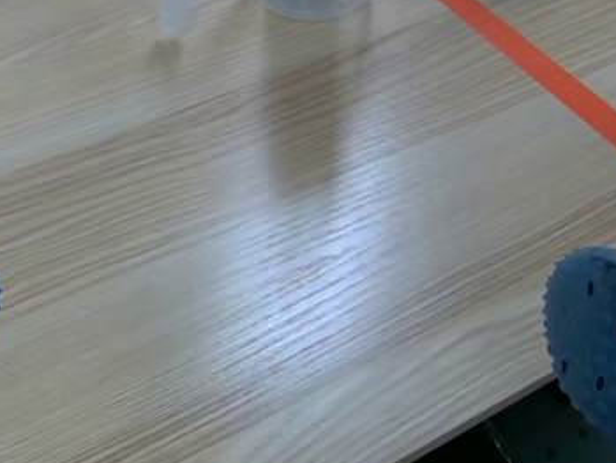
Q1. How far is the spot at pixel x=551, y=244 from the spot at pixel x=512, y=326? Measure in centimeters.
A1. 4.8cm

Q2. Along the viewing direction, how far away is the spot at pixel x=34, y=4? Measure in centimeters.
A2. 39.7cm

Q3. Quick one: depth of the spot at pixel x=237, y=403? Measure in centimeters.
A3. 26.0cm

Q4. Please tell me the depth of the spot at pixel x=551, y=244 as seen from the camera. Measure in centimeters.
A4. 32.1cm

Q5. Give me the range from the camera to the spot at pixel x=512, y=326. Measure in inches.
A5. 11.6in

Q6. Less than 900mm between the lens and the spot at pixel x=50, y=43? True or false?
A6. true

